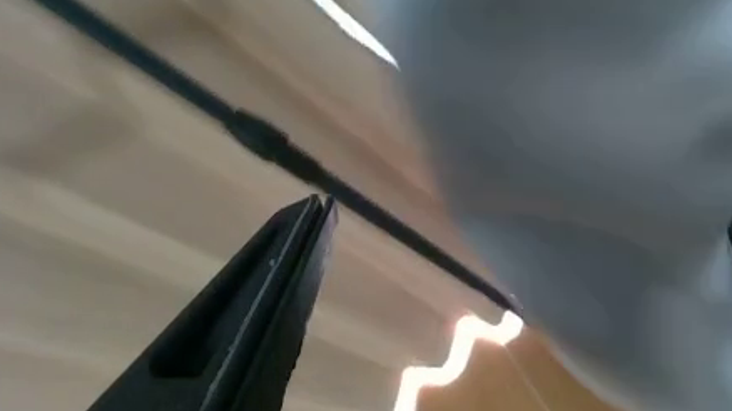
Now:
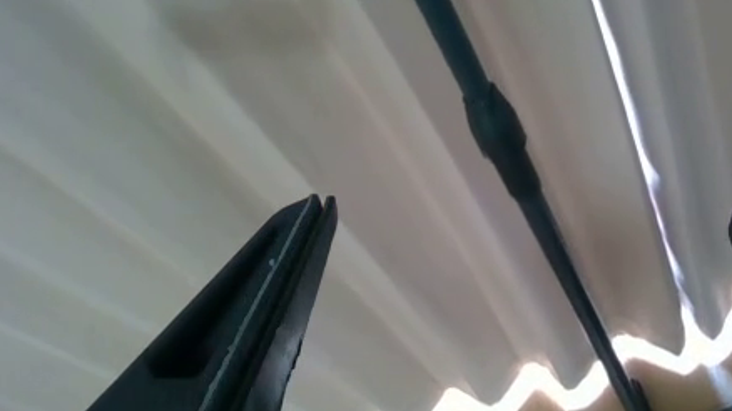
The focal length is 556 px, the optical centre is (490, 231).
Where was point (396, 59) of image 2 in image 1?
[200, 118]
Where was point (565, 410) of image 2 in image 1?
[502, 344]
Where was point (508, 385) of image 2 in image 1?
[450, 343]
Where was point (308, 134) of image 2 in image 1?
[161, 206]
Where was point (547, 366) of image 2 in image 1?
[473, 314]
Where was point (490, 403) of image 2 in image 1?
[441, 364]
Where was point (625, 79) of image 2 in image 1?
[390, 60]
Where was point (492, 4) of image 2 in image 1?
[257, 45]
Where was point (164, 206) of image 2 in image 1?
[71, 315]
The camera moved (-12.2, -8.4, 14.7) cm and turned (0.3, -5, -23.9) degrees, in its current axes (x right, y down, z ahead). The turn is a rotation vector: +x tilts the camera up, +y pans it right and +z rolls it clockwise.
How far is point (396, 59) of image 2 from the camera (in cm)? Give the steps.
Same point in image 1: (200, 118)
Lens distortion: small
Corrected for the turn = (200, 118) rotated by (-0.3, 5, 23.9) degrees = (324, 31)
Parallax in x = 324 - 396 = -72 px
Pixels from centre = 324 - 490 = -166 px
Depth = (focal length × move right - pixels from centre × move ahead) / parallax = (556 × (-12.2) - (-166) × 14.7) / (-72) = (-6783.2 - (-2440.2)) / (-72) = -4343 / (-72) = 60.3 cm
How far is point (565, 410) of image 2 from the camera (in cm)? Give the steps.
Same point in image 1: (502, 344)
Lens distortion: small
Corrected for the turn = (502, 344) rotated by (-0.3, 5, 23.9) degrees = (502, 352)
Parallax in x = 502 - 565 = -63 px
Pixels from centre = 502 - 490 = 12 px
Depth = (focal length × move right - pixels from centre × move ahead) / parallax = (556 × (-12.2) - 12 × 14.7) / (-63) = (-6783.2 - 176.4) / (-63) = -6959.6 / (-63) = 110.5 cm
